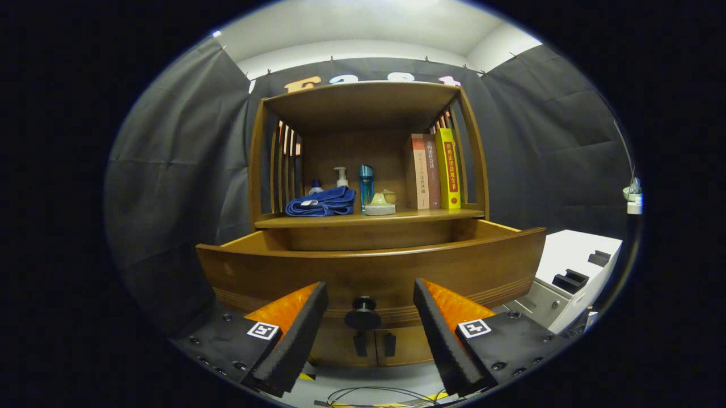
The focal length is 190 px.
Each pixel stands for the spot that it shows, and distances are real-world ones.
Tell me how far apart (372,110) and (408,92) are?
0.530ft

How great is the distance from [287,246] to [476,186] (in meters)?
0.55

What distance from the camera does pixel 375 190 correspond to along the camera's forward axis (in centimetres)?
75.1

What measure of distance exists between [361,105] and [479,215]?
0.51 meters

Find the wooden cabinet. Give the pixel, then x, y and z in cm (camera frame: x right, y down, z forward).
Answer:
(368, 170), at (0.0, -17.6, 68.6)

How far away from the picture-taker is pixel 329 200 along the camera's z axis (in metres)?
0.51

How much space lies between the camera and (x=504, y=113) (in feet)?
3.11

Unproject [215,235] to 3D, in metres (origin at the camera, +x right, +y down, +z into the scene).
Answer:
(-0.852, 0.153, 0.764)

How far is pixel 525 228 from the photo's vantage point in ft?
3.10

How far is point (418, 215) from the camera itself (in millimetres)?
401

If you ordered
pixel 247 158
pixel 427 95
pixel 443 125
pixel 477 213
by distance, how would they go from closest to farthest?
pixel 477 213 < pixel 427 95 < pixel 443 125 < pixel 247 158

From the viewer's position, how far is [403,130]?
737 mm

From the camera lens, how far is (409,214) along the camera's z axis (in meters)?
0.43

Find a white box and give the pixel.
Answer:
(573, 272)

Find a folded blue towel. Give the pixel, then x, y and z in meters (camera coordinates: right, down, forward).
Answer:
(321, 202), at (-0.132, -0.029, 0.508)

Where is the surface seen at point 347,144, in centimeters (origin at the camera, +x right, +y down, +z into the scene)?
(-8.7, -32.9, 74.7)

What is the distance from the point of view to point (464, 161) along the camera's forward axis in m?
0.47

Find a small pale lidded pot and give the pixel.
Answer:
(390,197)

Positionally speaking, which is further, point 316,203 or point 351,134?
point 351,134

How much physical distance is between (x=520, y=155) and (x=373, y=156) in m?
1.11

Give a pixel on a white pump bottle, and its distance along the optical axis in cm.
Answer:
(342,176), 71.9 cm

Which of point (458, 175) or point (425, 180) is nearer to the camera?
point (458, 175)

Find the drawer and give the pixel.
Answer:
(368,272)
